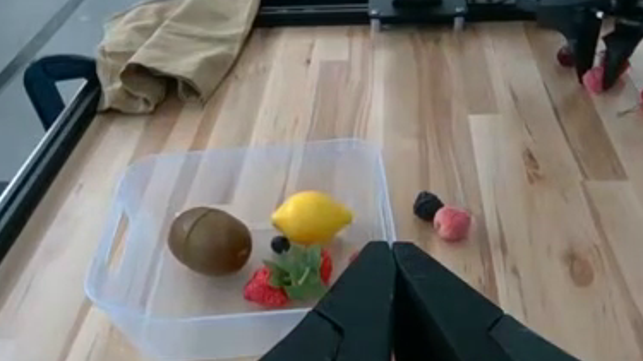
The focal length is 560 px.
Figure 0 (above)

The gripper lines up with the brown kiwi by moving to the left.
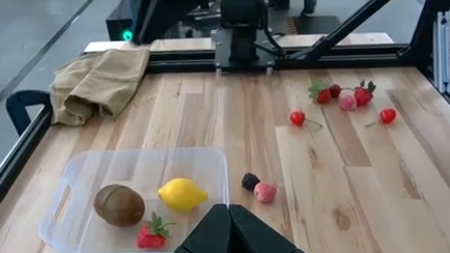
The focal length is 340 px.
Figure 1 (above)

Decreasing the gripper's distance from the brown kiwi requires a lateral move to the left.
